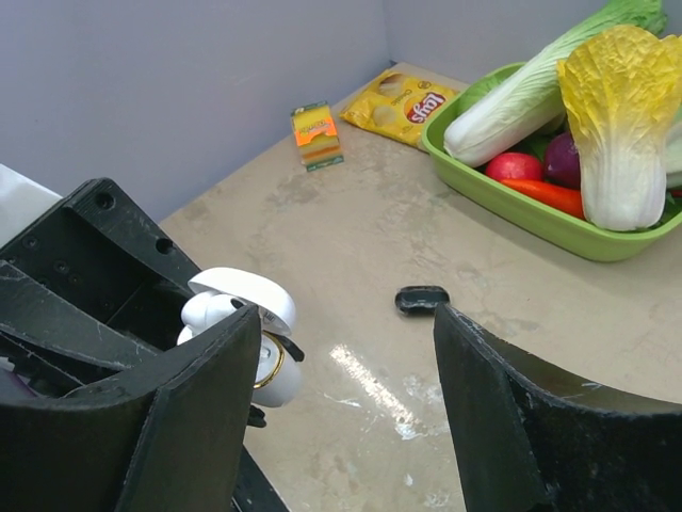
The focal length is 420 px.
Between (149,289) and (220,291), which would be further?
(149,289)

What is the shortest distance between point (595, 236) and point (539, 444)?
48.0 cm

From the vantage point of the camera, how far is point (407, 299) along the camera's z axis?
1.697 ft

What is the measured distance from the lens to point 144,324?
0.208 metres

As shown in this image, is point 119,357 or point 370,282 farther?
point 370,282

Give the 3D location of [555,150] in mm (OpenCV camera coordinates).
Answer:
(256, -138, 516)

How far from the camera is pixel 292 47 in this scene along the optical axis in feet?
2.521

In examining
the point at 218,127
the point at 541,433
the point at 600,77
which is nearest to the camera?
the point at 541,433

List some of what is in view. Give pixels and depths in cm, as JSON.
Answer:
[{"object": "tabletop", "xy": [352, 236], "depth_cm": 62.9}]

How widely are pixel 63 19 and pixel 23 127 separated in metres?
0.152

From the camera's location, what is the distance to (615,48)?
15.22 inches

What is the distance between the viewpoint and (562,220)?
48.4 cm

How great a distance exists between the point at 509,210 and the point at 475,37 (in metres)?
0.384

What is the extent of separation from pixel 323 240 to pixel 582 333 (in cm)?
36.3

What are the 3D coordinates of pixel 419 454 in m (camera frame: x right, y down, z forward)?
(0.072, 0.198, 0.429)

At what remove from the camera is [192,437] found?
0.279ft

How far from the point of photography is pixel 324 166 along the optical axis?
74.1 cm

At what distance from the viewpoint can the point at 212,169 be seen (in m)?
0.784
